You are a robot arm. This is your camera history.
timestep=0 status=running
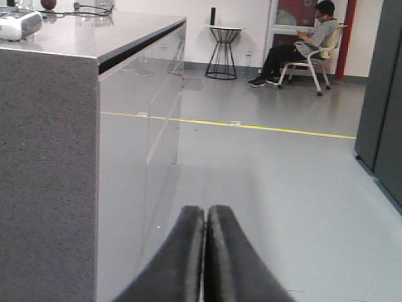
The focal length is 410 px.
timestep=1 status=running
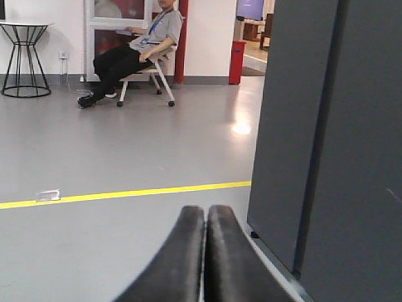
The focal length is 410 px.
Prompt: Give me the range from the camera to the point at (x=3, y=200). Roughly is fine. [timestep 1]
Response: The depth is 2.0m.

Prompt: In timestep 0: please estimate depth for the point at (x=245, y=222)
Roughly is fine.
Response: Around 2.1m.

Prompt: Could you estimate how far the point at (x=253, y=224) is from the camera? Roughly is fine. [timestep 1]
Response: It's 1.9m away.

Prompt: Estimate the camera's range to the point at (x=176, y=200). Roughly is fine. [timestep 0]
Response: It's about 2.3m away.

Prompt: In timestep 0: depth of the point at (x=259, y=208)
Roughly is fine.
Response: Around 2.3m.

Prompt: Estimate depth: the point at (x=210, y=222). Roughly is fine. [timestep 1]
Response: Estimated at 0.1m.

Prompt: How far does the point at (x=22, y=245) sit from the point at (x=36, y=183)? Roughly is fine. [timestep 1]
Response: Somewhere around 0.6m.

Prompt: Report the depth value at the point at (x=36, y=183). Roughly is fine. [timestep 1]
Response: 2.2m or so.

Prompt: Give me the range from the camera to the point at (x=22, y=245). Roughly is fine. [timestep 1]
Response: Maybe 1.7m.

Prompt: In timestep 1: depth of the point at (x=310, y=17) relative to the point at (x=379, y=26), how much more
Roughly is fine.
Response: Something like 0.3m.

